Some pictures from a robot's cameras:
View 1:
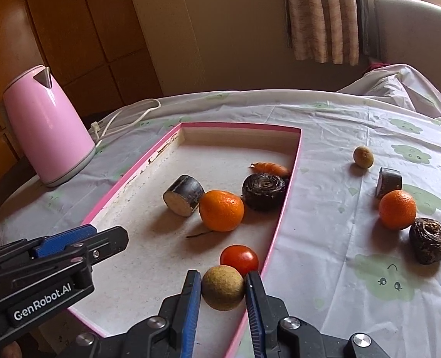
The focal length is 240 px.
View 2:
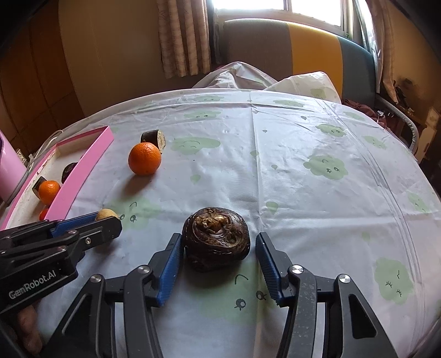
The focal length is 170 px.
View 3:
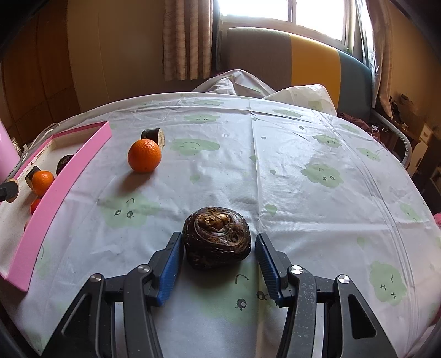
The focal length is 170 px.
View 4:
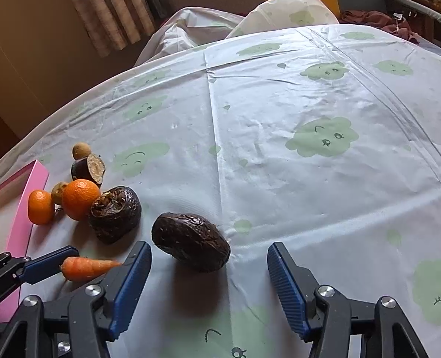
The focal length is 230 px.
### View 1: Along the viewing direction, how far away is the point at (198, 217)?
0.236 meters

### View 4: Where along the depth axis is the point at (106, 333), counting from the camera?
0.057 meters

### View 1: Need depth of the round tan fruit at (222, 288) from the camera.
0.106 meters

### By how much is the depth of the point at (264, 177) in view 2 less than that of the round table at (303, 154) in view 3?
0.045 meters

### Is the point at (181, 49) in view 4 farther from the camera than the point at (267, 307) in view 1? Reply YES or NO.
YES

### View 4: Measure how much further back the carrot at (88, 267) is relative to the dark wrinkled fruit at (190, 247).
0.023 meters

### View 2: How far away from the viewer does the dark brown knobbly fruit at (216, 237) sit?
0.102 meters

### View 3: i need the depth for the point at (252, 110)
0.328 meters

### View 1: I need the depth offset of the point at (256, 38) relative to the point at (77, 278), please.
1.064 meters

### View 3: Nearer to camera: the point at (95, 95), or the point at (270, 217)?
the point at (270, 217)

